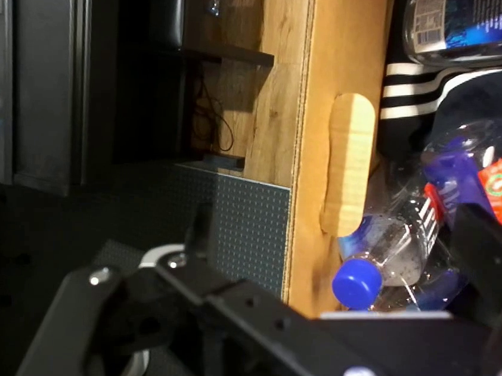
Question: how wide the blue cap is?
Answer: 2.9cm.

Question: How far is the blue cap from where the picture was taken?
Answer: 29.1cm.

